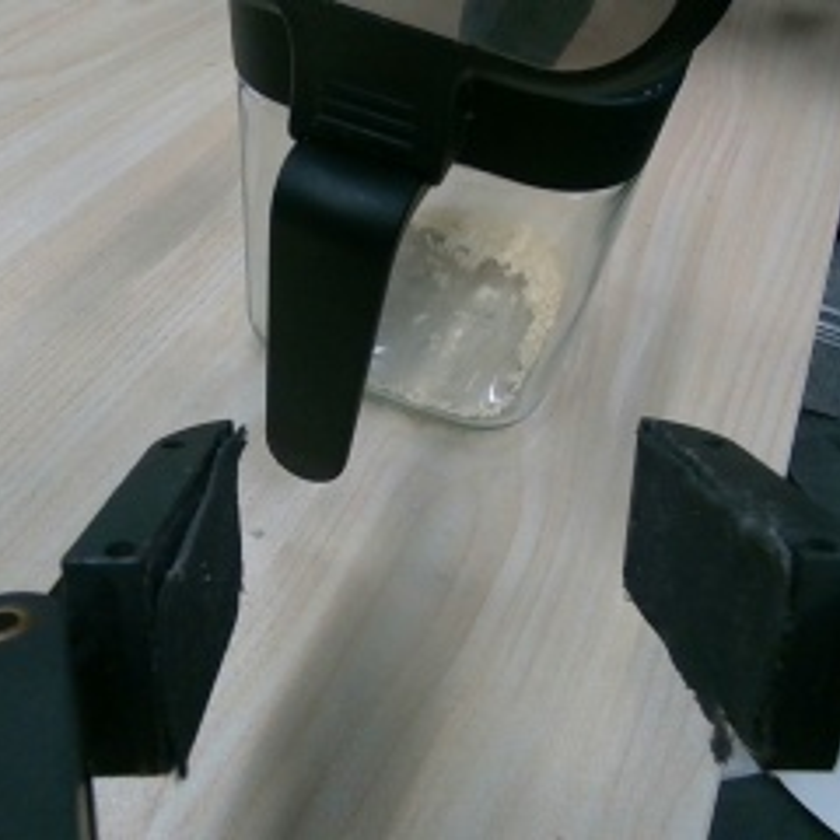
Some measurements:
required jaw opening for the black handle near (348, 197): 0.017 metres.
